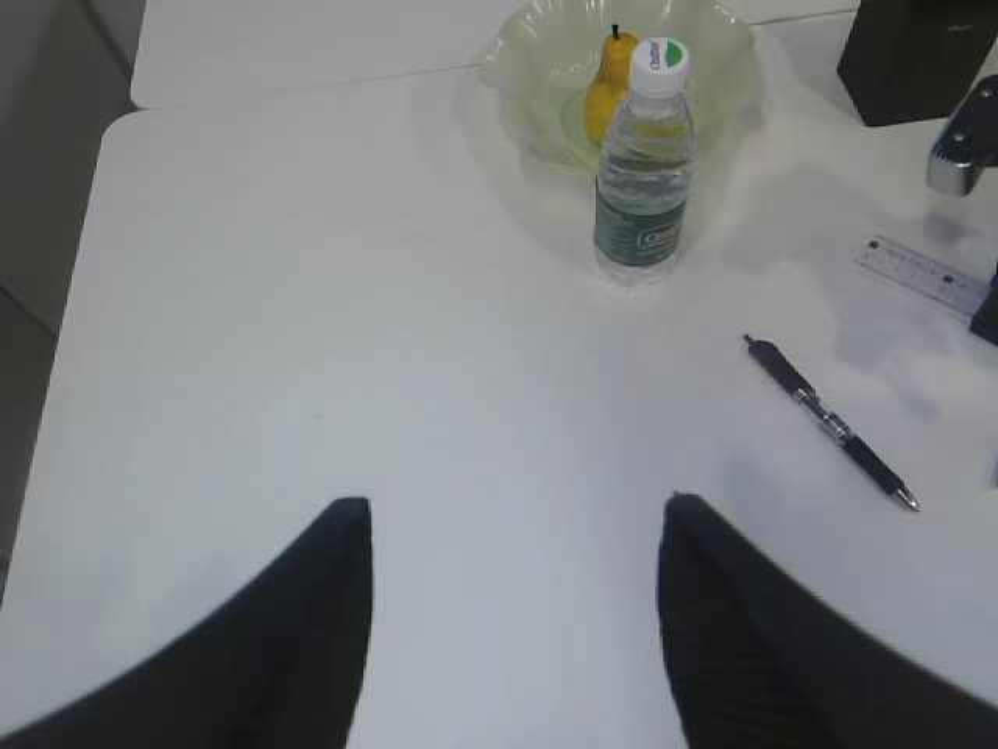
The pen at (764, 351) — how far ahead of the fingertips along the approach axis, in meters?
0.38 m
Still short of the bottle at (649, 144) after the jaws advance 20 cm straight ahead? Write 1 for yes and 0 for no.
1
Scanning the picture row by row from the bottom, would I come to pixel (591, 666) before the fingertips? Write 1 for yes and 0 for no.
1
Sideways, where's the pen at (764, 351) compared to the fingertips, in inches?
right 7 in
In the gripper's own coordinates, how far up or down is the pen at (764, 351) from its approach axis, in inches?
down 4 in
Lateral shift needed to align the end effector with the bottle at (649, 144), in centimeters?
right 8 cm
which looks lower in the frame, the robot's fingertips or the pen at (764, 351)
the robot's fingertips
